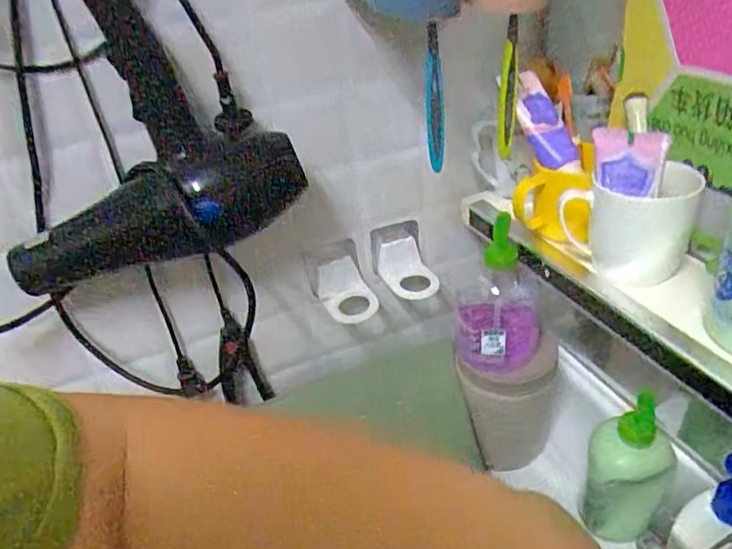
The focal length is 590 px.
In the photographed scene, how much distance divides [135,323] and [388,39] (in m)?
0.35

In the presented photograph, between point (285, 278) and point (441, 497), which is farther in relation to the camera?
point (285, 278)

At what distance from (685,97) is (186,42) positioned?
1.276ft

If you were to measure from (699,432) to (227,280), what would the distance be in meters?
0.51

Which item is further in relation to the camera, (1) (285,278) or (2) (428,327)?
(2) (428,327)

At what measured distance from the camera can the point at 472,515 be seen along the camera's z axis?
312 millimetres

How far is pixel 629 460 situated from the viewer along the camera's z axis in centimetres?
52.1

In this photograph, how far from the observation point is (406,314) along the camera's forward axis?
716 mm

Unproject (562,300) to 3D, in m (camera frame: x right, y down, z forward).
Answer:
(0.265, 0.035, 0.787)

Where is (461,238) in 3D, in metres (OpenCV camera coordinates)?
(0.107, -0.040, 0.657)

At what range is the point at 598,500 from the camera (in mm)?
538

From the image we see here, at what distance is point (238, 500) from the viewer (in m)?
0.30

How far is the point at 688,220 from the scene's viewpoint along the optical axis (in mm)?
434

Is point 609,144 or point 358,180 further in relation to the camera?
point 358,180

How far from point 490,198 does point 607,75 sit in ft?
0.54

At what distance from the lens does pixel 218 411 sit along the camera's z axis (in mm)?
312

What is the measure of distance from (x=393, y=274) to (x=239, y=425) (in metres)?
0.37

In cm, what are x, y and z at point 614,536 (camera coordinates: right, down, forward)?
(24.4, 25.8, 57.3)

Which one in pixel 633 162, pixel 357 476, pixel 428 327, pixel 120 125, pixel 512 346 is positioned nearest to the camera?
pixel 357 476

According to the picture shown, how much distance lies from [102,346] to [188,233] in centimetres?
17.5

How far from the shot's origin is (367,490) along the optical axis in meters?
0.31

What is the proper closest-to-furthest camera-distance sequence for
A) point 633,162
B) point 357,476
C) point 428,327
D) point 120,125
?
point 357,476 → point 633,162 → point 120,125 → point 428,327

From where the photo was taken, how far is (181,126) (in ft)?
1.75
